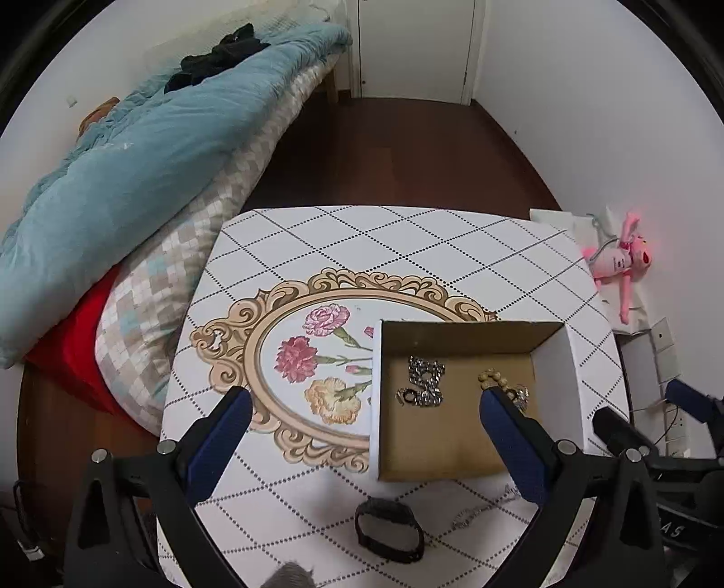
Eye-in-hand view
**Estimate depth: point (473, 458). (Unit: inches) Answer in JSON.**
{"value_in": 8.6}

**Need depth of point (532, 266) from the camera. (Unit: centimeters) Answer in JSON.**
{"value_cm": 32.7}

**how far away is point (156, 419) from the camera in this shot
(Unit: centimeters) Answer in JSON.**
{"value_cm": 26.9}

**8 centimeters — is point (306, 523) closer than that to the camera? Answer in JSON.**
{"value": false}

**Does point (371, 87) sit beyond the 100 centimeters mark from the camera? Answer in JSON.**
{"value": true}

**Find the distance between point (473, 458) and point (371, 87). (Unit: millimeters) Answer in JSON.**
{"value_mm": 2282}

